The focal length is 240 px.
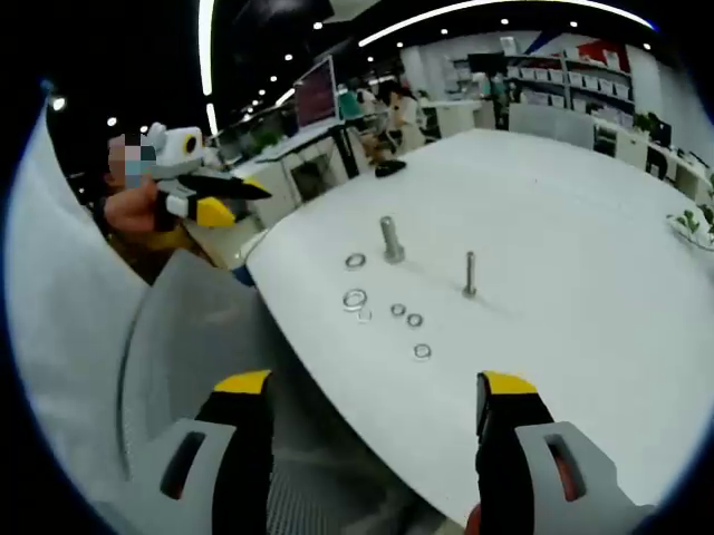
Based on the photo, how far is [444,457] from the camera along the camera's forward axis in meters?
0.140

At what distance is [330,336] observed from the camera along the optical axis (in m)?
0.278

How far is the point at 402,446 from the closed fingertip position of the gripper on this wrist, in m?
0.097

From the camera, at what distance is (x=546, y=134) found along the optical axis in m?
0.723

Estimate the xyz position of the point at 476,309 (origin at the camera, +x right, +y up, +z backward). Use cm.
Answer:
(12.5, -4.2, -24.3)

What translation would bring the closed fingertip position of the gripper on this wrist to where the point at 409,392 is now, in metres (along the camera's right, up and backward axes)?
(0.037, -0.051, -0.071)

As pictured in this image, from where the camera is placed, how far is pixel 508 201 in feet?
1.285

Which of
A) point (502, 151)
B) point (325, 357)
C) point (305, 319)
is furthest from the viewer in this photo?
point (502, 151)

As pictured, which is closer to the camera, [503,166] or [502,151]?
[503,166]

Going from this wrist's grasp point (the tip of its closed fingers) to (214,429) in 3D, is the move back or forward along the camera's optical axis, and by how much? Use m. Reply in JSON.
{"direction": "back", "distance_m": 0.073}

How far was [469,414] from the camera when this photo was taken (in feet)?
0.534

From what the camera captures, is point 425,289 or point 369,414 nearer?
point 369,414

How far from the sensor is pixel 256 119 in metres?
2.986

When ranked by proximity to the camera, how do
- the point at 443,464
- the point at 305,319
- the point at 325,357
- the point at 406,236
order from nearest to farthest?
the point at 443,464
the point at 325,357
the point at 305,319
the point at 406,236

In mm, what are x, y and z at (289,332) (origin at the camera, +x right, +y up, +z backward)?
(-103, -83, -302)

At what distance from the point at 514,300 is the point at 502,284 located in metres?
0.029

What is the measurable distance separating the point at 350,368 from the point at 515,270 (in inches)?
9.32

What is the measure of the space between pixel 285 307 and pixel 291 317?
0.031 metres

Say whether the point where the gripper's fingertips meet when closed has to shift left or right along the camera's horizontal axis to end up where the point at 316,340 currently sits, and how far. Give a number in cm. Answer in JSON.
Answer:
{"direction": "left", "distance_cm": 6.5}

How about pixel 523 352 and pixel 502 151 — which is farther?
pixel 502 151

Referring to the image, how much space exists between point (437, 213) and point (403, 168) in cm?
34.1

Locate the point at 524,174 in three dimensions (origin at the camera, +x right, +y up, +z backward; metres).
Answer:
(0.405, 0.248, -0.465)

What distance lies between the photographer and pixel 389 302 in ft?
0.960

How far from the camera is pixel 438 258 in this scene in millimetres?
328

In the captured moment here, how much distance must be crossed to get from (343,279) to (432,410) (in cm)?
23.0

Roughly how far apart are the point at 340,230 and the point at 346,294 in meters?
0.194

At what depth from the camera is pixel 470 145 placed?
0.762 m
